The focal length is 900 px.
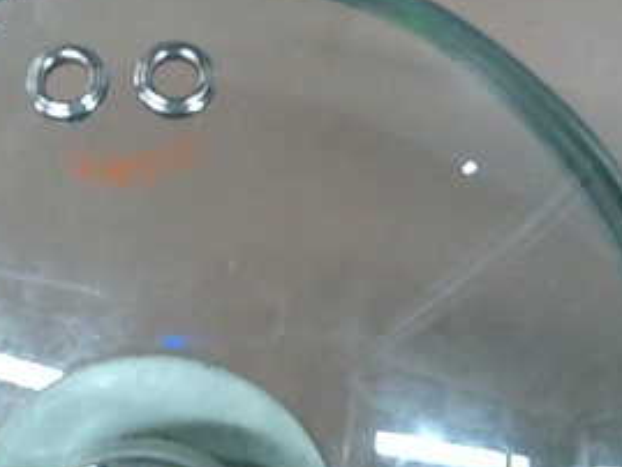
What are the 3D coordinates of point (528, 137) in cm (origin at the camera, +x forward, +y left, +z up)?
(21.0, -4.8, 2.2)

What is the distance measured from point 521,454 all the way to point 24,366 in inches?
5.11

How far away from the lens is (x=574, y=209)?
0.704 ft

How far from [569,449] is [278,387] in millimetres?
78

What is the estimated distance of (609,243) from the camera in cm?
21.4

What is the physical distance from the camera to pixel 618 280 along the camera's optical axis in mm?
217

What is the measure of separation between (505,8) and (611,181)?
20.1 centimetres

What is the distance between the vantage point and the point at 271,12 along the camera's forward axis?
0.207m

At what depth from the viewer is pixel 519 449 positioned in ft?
0.768

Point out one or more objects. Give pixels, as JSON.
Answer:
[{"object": "glass", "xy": [149, 202]}]

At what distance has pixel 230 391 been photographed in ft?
0.556

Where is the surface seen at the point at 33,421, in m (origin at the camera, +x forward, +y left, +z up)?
(0.163, 0.052, -0.035)

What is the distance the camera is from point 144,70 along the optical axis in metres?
0.199

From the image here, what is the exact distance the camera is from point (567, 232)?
0.219m
